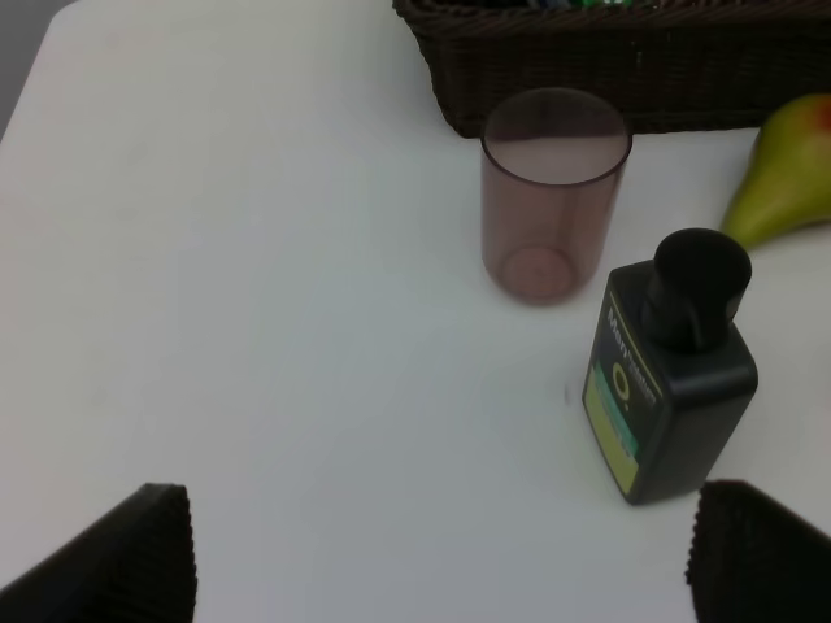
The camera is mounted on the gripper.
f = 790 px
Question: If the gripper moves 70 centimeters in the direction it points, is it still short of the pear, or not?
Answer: no

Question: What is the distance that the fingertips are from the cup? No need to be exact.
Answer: 23 centimeters

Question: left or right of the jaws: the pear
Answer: right

